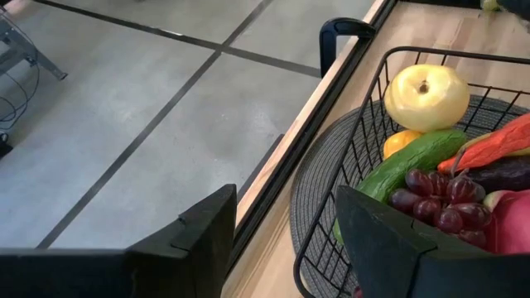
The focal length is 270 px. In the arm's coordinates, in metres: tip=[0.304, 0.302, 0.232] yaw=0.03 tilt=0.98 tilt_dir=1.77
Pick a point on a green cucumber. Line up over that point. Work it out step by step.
Green cucumber: at (433, 148)
Where the gripper would land: (324, 276)
Gap right in the picture ≈ 0.115 m
Gap up in the picture ≈ 0.098 m
Picture right, in the arm's axes = (cos(yaw), sin(yaw)) = (cos(0.03), sin(0.03)) = (1.000, 0.030)
Picture up, in the arm's axes = (-sin(yaw), cos(yaw)) = (-0.030, 1.000)
Move = gap right * picture right + gap up * picture up = 0.115 * (1.000, 0.030) + 0.098 * (-0.030, 1.000) = (0.112, 0.101) m
Goal = tip + move = (0.304, 0.302) + (0.112, 0.101) = (0.416, 0.403) m
Length of the move = sqrt(0.112^2 + 0.101^2) = 0.151 m
Lined up already (within 0.02 m)? 0.151 >= 0.02, so no
